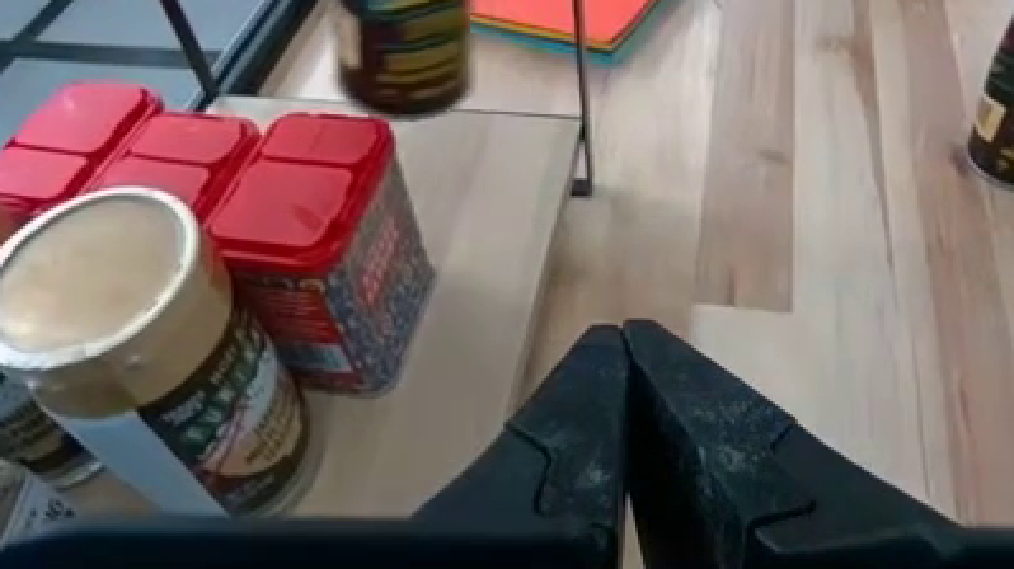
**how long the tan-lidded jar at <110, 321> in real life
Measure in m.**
0.116 metres.

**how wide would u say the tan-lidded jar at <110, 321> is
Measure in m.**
0.053 metres.

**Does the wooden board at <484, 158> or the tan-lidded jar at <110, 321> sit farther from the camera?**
The wooden board.

